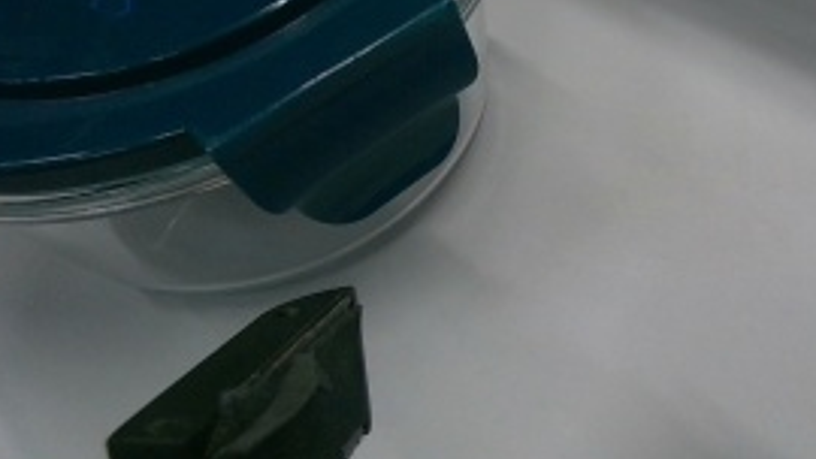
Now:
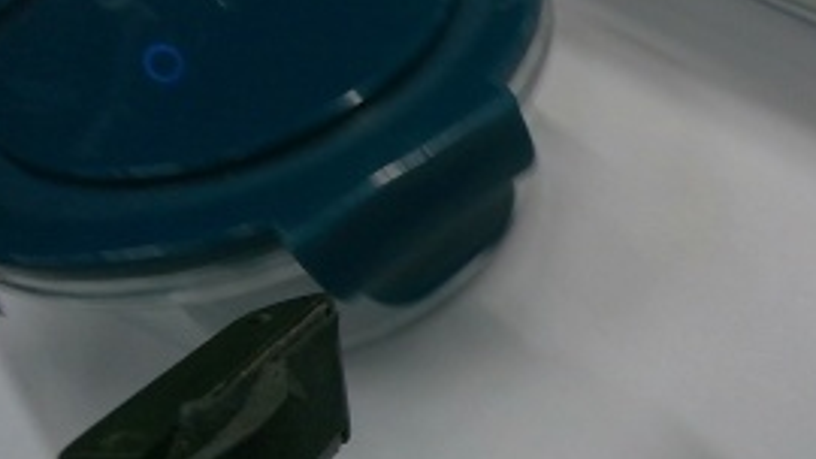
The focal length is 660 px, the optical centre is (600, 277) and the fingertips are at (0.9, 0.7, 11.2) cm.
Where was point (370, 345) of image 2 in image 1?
[318, 274]
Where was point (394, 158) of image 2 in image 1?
[325, 66]
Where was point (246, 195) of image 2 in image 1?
[166, 100]
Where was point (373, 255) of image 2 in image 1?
[303, 166]
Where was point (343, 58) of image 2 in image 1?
out of view
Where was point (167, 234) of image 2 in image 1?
[88, 142]
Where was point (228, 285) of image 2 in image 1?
[151, 196]
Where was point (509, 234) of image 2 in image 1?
[461, 159]
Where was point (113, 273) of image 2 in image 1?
[33, 184]
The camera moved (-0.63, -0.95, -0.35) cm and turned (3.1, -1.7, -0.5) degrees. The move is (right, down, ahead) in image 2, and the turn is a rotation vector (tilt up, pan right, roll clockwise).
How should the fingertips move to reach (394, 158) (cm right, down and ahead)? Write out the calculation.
Same point in image 1: (325, 66)
Lens distortion: small
Without the rotation = (325, 66) rotated by (-3.1, 1.7, 0.5) degrees = (353, 105)
Disparity in y = 105 - 158 = -53 px
Pixels from centre = 105 - 277 = -172 px
Depth = (focal length · move down - pixels from centre · move ahead) / disparity = (660 · (-0.95) - (-172) · (-0.35)) / (-53) = (-627 - 60.2) / (-53) = -687.2 / (-53) = 13.0 cm
Right of the camera = (x - centre x) · depth / focal length = (394 - 600) · 13.0 / 660 = -4.1 cm
Down from the camera = (y - centre y) · depth / focal length = (158 - 277) · 13.0 / 660 = -2.3 cm
Offset = (right, down, depth) - fingertips = (-4.1, -2.3, 13.0) - (0.9, 0.7, 11.2) = (-5.0, -3.0, 1.8) cm
Would the fingertips close on that exact spot? no
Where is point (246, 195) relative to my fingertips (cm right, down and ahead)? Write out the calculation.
Same point in image 1: (166, 100)
Lens distortion: small
Without the rotation = (166, 100) rotated by (-3.1, 1.7, 0.5) degrees = (200, 137)
Disparity in y = 137 - 195 = -58 px
Pixels from centre = 137 - 277 = -140 px
Depth = (focal length · move down - pixels from centre · move ahead) / disparity = (660 · (-0.95) - (-140) · (-0.35)) / (-58) = (-627 - 49) / (-58) = -676 / (-58) = 11.7 cm
Right of the camera = (x - centre x) · depth / focal length = (246 - 600) · 11.7 / 660 = -6.3 cm
Down from the camera = (y - centre y) · depth / focal length = (195 - 277) · 11.7 / 660 = -1.5 cm
Offset = (right, down, depth) - fingertips = (-6.3, -1.5, 11.7) - (0.9, 0.7, 11.2) = (-7.2, -2.2, 0.5) cm
Would the fingertips close on that exact spot? no
